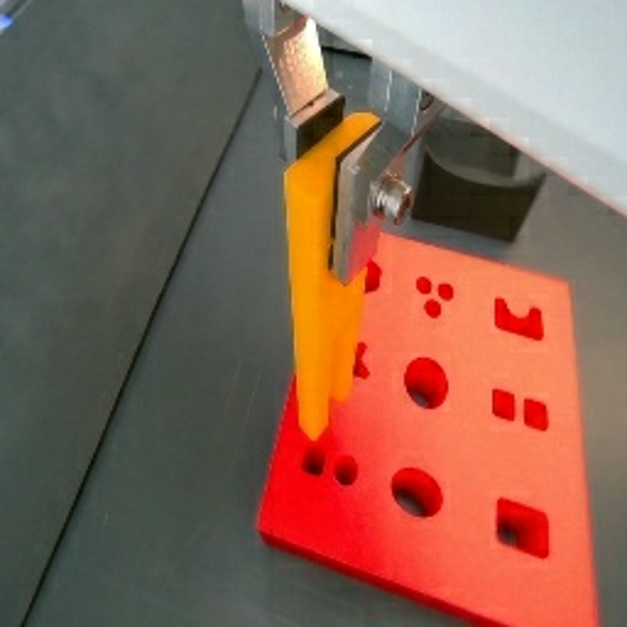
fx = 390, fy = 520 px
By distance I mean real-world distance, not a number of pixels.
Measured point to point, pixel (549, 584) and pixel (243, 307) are 31.1 centimetres apart.
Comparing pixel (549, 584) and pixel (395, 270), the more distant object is pixel (395, 270).
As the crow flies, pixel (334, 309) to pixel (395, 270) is 21.4 centimetres.
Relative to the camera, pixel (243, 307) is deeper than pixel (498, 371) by 8.9 centimetres.
